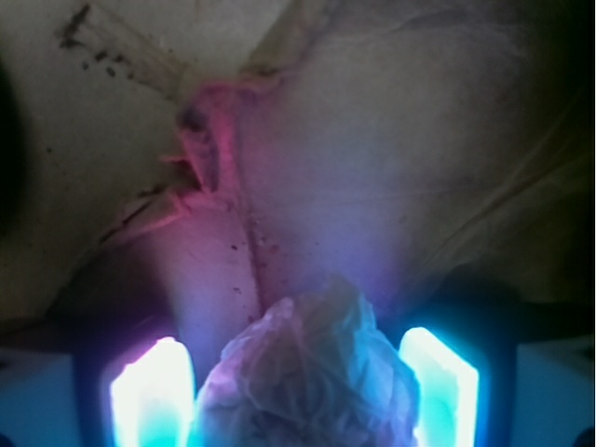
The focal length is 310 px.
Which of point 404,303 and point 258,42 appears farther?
point 404,303

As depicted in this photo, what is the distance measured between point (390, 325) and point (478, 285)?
0.021 m

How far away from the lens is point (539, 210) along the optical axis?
5.8 centimetres

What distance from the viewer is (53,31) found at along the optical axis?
1.55 inches

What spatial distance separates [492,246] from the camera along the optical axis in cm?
6.1

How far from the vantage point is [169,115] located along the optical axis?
0.152ft

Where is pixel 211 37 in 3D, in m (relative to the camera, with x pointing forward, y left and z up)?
(0.044, 0.010, 0.028)

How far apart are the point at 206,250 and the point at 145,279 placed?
12mm

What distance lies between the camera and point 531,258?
62 mm

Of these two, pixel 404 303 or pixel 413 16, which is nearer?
pixel 413 16

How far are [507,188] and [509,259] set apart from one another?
0.052 feet

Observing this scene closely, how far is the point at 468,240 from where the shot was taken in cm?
6.0

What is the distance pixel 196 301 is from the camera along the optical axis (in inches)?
2.31

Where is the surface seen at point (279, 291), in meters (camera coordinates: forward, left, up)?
(0.062, 0.001, -0.013)

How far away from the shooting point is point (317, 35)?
0.043 m

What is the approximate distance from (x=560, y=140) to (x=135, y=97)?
0.247ft

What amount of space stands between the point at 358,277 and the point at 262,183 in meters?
0.028

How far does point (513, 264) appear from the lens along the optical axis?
0.207 ft

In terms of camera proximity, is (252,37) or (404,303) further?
(404,303)

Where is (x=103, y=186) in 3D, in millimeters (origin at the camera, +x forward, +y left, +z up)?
(48, 29, 7)

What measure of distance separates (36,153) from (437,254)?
7.3 centimetres
